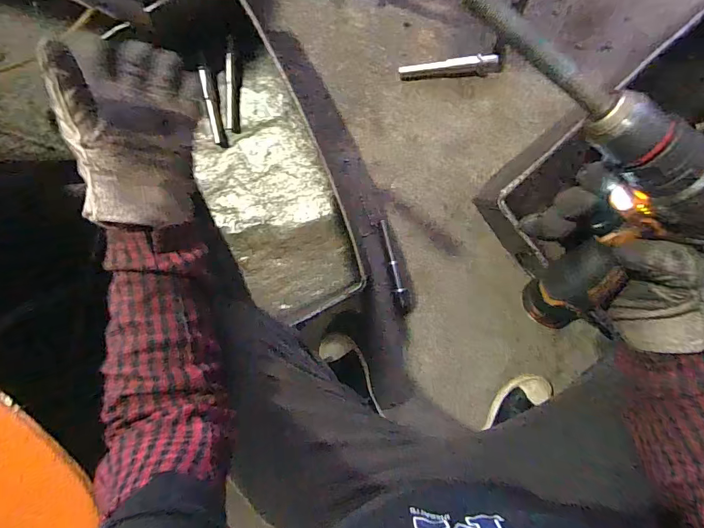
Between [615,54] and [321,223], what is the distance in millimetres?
662

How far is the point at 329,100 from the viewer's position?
0.824 metres

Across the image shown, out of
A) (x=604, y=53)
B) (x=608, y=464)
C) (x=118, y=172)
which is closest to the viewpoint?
(x=118, y=172)

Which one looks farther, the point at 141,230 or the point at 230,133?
the point at 230,133

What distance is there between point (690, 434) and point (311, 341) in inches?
24.87

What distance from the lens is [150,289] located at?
37.0 cm

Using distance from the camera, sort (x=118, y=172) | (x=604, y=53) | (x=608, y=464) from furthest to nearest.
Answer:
(x=604, y=53) → (x=608, y=464) → (x=118, y=172)

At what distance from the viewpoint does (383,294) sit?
2.791 feet

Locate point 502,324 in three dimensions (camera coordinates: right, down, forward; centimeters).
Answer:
(32.0, 12.8, 84.4)

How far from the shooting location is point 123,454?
1.078 ft

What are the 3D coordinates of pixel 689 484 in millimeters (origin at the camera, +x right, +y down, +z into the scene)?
(318, 208, 374)

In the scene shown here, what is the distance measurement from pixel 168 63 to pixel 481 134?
1.922 ft

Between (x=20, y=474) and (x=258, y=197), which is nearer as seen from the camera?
(x=20, y=474)

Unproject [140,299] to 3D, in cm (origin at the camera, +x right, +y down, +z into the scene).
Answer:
(-19.6, 3.3, 36.8)

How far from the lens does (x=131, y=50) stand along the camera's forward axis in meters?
0.419

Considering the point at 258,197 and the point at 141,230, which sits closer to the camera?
the point at 141,230

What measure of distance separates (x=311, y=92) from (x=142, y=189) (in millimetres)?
561

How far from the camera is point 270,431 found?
0.471m

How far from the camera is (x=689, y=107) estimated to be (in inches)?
28.98

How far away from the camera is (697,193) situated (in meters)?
0.272

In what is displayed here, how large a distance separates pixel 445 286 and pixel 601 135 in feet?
1.947

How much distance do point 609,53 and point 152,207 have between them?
0.869m

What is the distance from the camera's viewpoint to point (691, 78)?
71.1 cm
